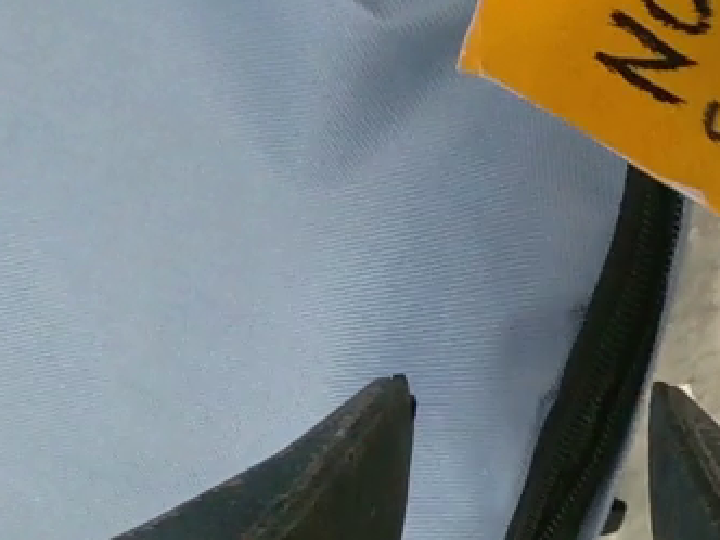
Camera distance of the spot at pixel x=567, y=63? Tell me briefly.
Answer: Approximately 10.6 cm.
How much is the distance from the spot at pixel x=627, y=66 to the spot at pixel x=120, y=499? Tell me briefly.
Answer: Approximately 19.1 cm.
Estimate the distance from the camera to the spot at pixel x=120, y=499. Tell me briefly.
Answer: Around 25.0 cm.
